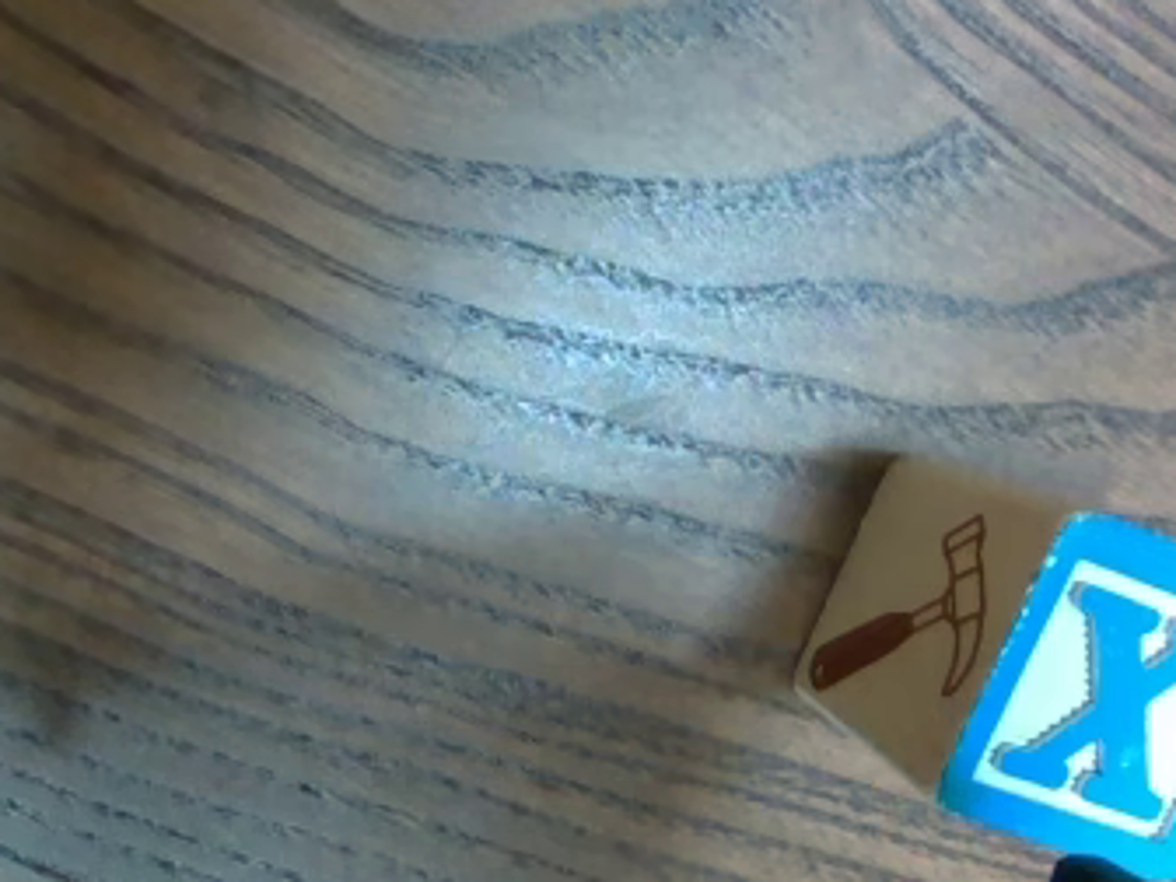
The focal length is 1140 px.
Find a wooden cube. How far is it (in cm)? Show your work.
Location: (1048, 656)
Opposite edges: (985, 819), (1110, 519)
Span in the image = √((1110 - 985)² + (819 - 519)²) = 325 px
Physical span ≈ 3.0 cm
Depth = focal length × physical span / span in the image = 1140 × 3.0 / 325 = 10.5 cm
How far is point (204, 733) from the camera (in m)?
0.13
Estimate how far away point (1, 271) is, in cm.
11.5
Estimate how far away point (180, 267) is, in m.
0.12
